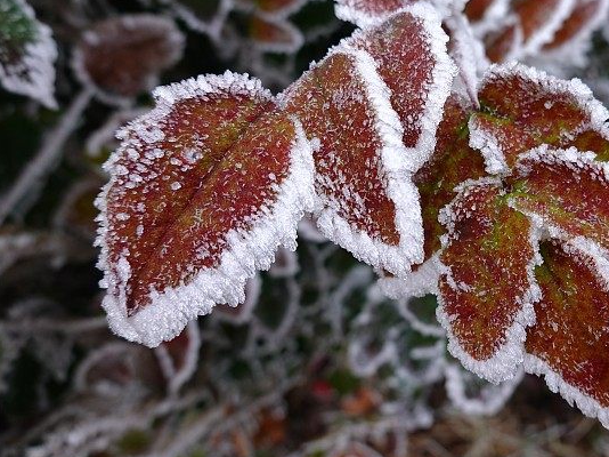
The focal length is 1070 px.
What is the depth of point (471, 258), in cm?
17.7
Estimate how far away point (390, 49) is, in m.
0.176
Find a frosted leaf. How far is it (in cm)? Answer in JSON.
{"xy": [199, 202], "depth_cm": 16.7}
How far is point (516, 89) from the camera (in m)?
0.187
